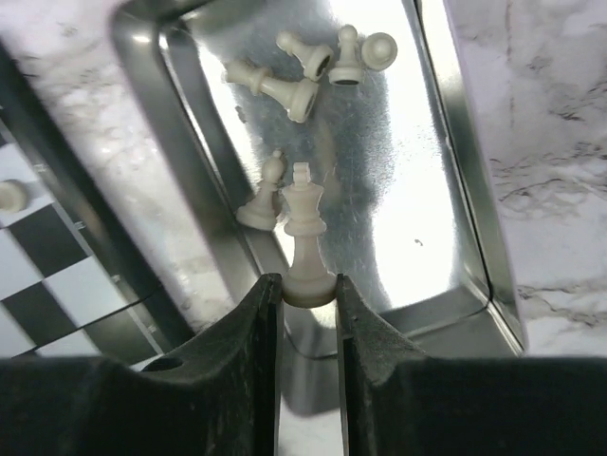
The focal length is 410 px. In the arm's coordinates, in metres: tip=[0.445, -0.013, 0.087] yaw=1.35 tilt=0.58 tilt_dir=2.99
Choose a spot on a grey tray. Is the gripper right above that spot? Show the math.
Grey tray: at (385, 140)
Spot straight below the gripper: (310, 282)
Gap right in the picture ≈ 0.032 m
Gap up in the picture ≈ 0.045 m
Picture right, in the arm's axes = (cos(yaw), sin(yaw)) = (cos(1.35), sin(1.35)) = (0.219, 0.976)
Picture up, in the arm's axes = (-sin(yaw), cos(yaw)) = (-0.976, 0.219)
Move = gap right × picture right + gap up × picture up = 0.032 × (0.219, 0.976) + 0.045 × (-0.976, 0.219) = (-0.037, 0.041) m
New position = tip + move = (0.445, -0.013) + (-0.037, 0.041) = (0.408, 0.028) m
Length of the move = √((-0.037)² + 0.041²) = 0.055 m
Lined up (within 0.02 m)? 0.055 ≥ 0.02, so no
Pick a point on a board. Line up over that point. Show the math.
Board: at (42, 287)
Spot straight below the gripper: (310, 282)
Gap right in the picture ≈ -0.146 m
Gap up in the picture ≈ -0.028 m
Picture right, in the arm's axes = (cos(yaw), sin(yaw)) = (cos(1.35), sin(1.35)) = (0.219, 0.976)
Picture up, in the arm's axes = (-sin(yaw), cos(yaw)) = (-0.976, 0.219)
Move = gap right × picture right + gap up × picture up = -0.146 × (0.219, 0.976) + (-0.028) × (-0.976, 0.219) = (-0.005, -0.149) m
New position = tip + move = (0.445, -0.013) + (-0.005, -0.149) = (0.440, -0.162) m
Length of the move = √((-0.005)² + (-0.149)²) = 0.149 m
Lined up before moving (within 0.02 m)? 0.149 ≥ 0.02, so no
